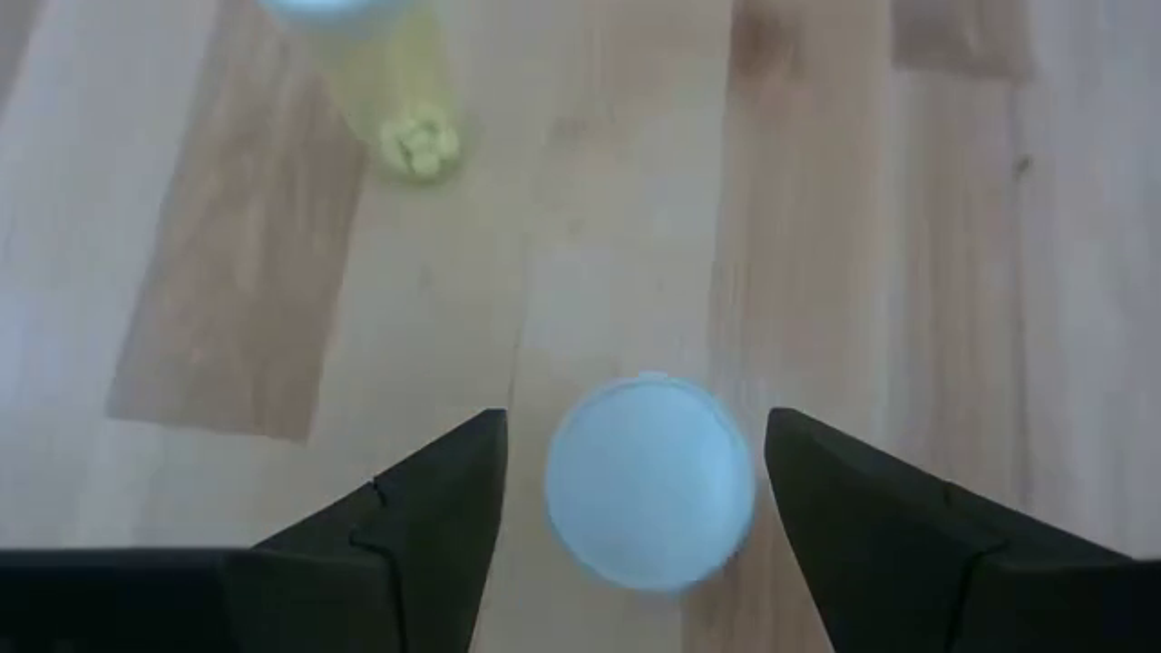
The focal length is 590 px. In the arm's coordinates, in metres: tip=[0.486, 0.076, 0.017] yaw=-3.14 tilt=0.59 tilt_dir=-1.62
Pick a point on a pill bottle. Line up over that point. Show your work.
Pill bottle: at (652, 488)
Spot straight below the gripper: (641, 430)
Offset right in the image ≈ -0.002 m
Offset up in the image ≈ -0.009 m
Image right, in the arm's axes = (cos(yaw), sin(yaw)) = (cos(-3.14), sin(-3.14)) = (-1.000, -0.002)
Image up, in the arm's axes = (-sin(yaw), cos(yaw)) = (0.002, -1.000)
Move = offset right · image right + offset up · image up = -0.002 · (-1.000, -0.002) + (-0.009) · (0.002, -1.000) = (0.002, 0.009) m
Goal = tip + move = (0.486, 0.076) + (0.002, 0.009) = (0.488, 0.085) m
Length of the move = √(0.002² + 0.009²) = 0.009 m
Lined up before the move (within 0.02 m)? 0.009 < 0.02, so yes
